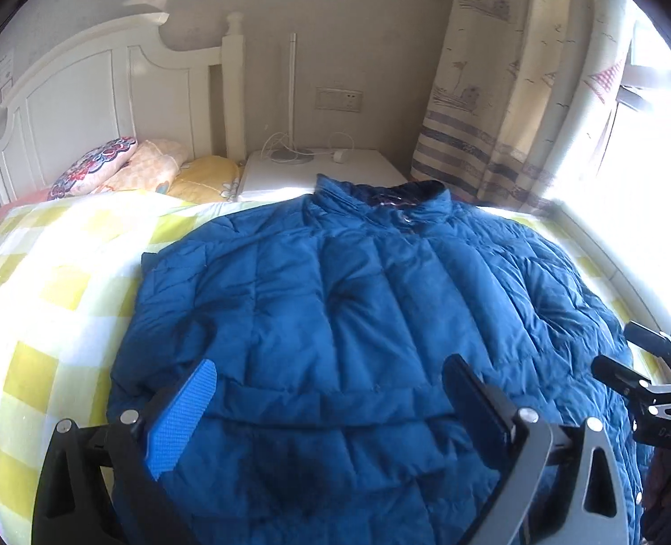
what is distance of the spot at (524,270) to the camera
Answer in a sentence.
The camera's distance to the spot at (524,270) comes out to 236 mm.
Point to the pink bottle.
This photo doesn't show any pink bottle.
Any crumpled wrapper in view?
nope
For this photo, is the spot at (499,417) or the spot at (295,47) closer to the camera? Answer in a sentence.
Comparing the spot at (499,417) with the spot at (295,47), the nearer to the camera is the spot at (499,417).
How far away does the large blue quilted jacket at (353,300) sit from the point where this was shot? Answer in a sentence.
The picture puts the large blue quilted jacket at (353,300) at a depth of 183 mm.
